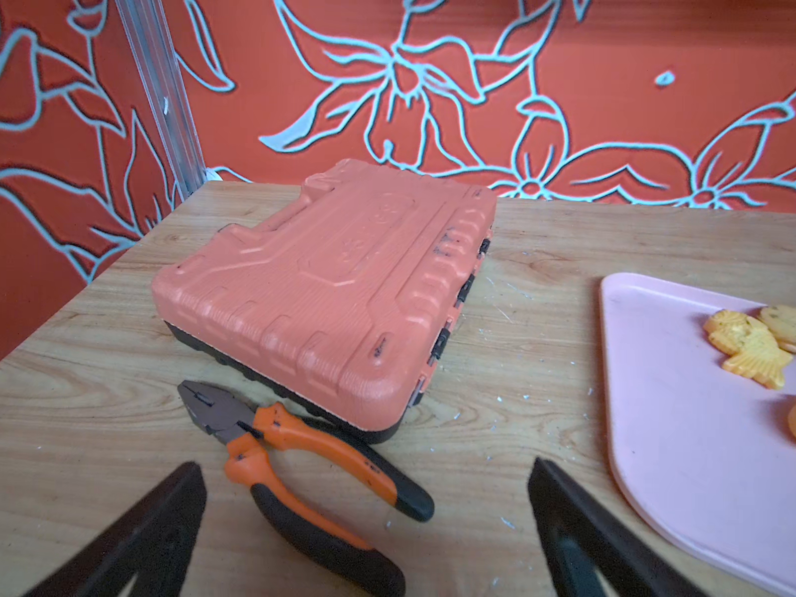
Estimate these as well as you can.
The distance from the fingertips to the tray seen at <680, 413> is 23.7 centimetres.
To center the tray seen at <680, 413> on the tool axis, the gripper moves 20.4 centimetres right and 7.5 centimetres down.
